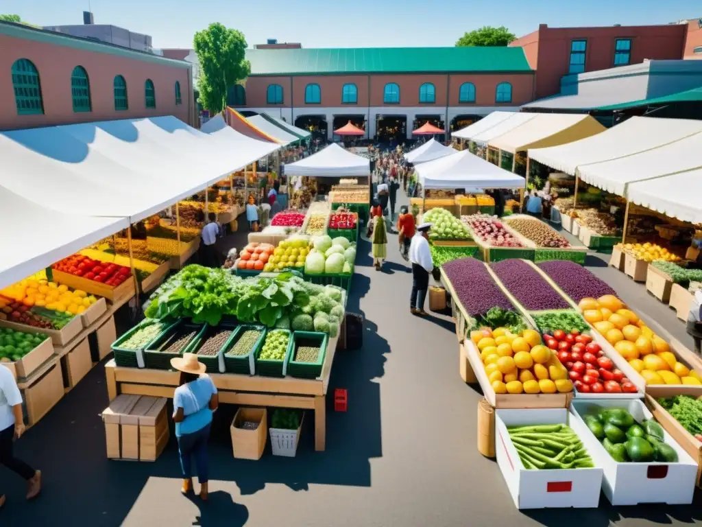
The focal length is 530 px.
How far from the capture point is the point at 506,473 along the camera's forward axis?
511 cm

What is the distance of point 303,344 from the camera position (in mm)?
6328

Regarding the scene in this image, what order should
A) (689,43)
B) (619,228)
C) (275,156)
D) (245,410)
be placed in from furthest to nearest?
1. (689,43)
2. (275,156)
3. (619,228)
4. (245,410)

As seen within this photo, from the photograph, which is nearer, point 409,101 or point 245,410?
point 245,410

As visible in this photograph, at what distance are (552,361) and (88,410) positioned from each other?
540 cm

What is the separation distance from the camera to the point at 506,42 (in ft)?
191

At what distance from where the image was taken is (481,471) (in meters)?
5.32

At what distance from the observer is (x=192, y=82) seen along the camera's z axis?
23016 mm

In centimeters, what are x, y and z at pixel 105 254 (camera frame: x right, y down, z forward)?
(-467, -16, 1012)

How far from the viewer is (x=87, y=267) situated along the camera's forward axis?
8602 millimetres

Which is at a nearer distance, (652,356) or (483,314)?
(652,356)

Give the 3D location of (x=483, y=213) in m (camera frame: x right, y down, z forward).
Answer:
(3.75, -1.40, 14.99)

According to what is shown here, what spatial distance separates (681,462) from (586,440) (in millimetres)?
795

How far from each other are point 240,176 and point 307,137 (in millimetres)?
9311

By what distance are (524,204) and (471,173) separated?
587cm

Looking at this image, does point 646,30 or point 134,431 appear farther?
point 646,30

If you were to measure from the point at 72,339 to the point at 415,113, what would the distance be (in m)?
37.4

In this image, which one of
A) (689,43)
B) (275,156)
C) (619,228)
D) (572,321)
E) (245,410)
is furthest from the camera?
(689,43)

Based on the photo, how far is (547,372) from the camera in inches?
220

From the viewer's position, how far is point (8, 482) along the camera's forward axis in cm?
514

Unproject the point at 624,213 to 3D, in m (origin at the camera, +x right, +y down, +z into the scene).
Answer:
(7.32, -1.33, 14.18)

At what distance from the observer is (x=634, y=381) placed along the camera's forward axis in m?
5.68

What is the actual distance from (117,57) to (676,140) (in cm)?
1553
